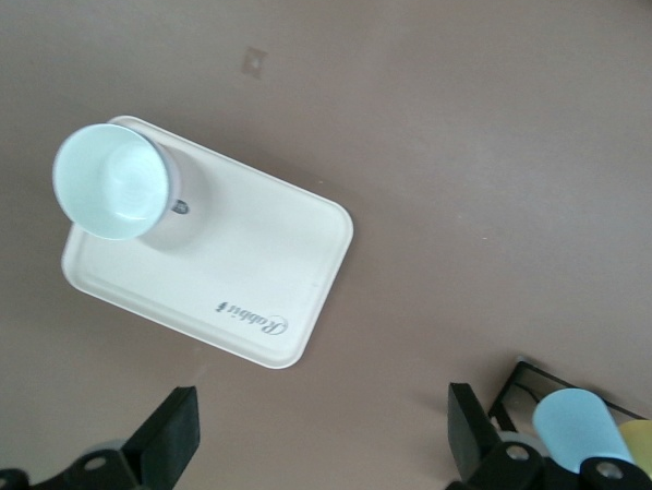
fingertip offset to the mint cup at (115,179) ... Left: 26 centimeters; up: 9 centimeters; forward: 31 centimeters
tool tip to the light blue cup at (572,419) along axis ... 24 centimeters
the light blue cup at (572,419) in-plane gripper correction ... Right: 23 centimeters; down: 14 centimeters
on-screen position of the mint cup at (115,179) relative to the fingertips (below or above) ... Above
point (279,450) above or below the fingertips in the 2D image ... Below
